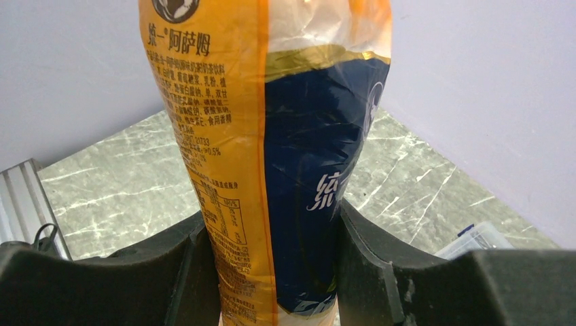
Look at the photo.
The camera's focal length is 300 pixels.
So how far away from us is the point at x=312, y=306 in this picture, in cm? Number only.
10.9

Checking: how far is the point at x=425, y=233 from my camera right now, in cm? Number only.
55.5

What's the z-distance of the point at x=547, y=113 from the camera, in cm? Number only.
45.9

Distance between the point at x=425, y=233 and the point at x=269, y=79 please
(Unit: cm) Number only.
57.7

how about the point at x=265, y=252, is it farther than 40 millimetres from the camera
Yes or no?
Yes

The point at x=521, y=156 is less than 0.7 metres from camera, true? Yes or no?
Yes

